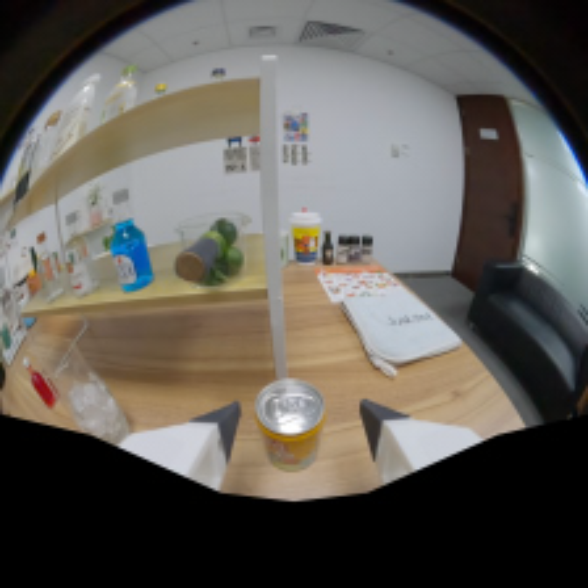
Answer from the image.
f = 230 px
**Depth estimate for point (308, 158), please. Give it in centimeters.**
Estimated at 169.6 cm.

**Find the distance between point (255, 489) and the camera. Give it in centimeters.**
15.9 cm from the camera.

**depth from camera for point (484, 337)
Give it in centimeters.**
About 137.2 cm.

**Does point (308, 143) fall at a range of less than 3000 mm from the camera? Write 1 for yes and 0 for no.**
1

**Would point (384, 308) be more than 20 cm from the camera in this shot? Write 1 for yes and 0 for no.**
1

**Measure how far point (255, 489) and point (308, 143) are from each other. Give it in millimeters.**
It comes to 2091 mm.

